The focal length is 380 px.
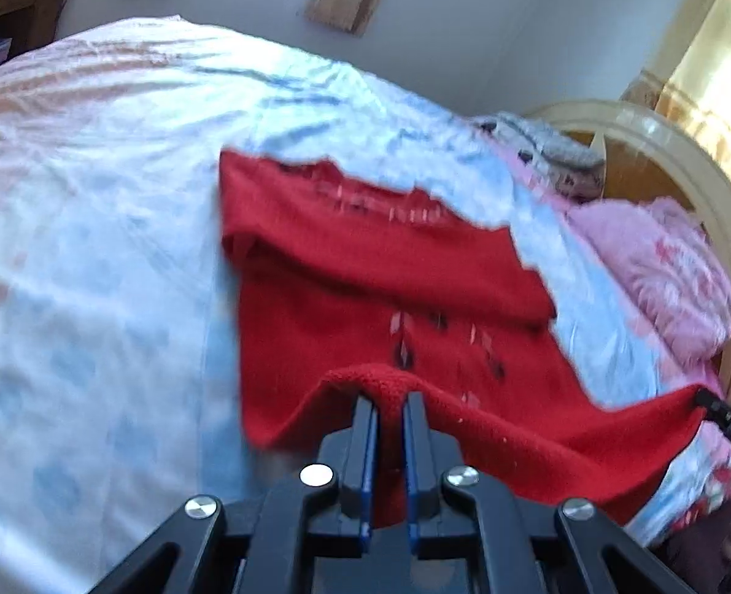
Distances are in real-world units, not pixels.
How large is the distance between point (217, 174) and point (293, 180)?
0.083 metres

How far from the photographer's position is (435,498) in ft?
0.231

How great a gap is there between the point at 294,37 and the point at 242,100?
1.651m

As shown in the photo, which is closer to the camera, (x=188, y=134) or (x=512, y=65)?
(x=188, y=134)

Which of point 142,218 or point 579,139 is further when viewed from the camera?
point 579,139

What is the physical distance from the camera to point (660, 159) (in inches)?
40.14

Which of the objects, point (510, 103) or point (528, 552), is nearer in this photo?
point (528, 552)

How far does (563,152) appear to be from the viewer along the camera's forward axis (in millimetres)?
1251

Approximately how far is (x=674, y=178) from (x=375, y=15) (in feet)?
5.690

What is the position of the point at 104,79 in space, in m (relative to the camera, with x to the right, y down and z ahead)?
(-0.402, -0.331, 0.395)

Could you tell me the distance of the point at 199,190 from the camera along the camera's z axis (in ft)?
1.070

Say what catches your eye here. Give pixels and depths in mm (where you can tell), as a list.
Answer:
- red knitted sweater (375, 282): 305 mm
- cream headboard (726, 196)
- pink quilt (665, 276): 717 mm

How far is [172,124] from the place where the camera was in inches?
15.54

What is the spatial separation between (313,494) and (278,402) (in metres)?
0.147

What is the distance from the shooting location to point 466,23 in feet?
5.857

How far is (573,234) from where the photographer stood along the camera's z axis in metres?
0.842

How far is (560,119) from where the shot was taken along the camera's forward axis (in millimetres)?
1492

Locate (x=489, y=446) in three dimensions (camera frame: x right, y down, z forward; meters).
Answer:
(0.044, 0.053, 0.122)
